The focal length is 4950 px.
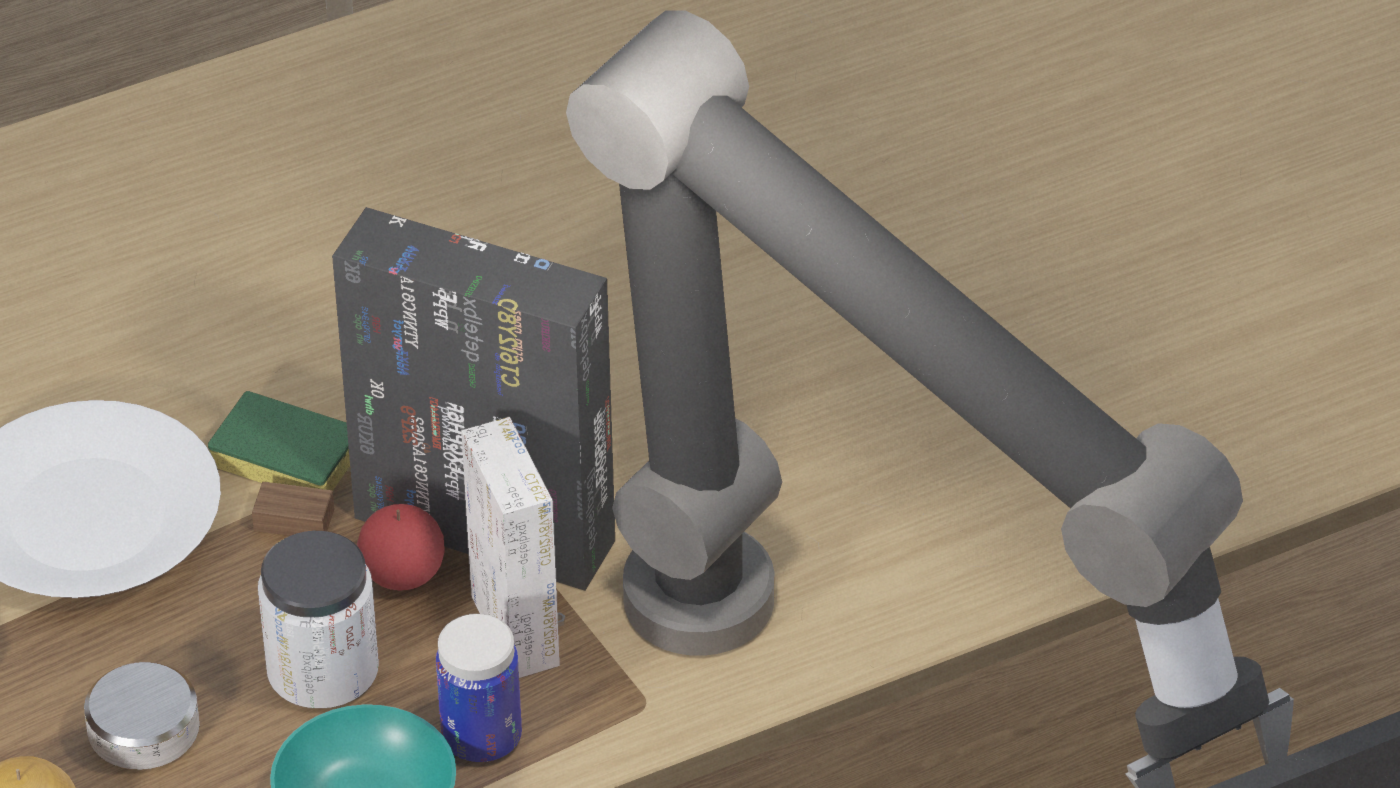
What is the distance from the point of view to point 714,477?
3.72 metres

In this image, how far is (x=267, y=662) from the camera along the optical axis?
378.1 cm

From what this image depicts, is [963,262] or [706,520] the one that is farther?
[963,262]

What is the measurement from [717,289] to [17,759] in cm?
62.4

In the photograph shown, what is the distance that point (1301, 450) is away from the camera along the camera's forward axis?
3968 millimetres

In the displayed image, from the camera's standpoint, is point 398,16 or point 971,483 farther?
point 398,16

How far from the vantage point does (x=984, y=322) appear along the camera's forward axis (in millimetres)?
3471

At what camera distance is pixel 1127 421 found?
3.99m

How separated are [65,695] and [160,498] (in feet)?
0.69

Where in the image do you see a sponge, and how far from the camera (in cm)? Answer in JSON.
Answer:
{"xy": [281, 444], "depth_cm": 394.6}

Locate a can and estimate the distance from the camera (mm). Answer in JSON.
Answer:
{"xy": [141, 715], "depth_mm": 3736}

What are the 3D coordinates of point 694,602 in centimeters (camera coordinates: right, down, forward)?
(-0.4, 16.0, 380.9)

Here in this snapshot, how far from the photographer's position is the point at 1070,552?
137.24 inches

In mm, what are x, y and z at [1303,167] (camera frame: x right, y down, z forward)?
(512, -192, 4201)

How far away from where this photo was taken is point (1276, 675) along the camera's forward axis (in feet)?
15.17

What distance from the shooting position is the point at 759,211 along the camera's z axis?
347.1cm

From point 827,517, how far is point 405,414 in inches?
14.00

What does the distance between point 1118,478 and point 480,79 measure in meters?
1.02
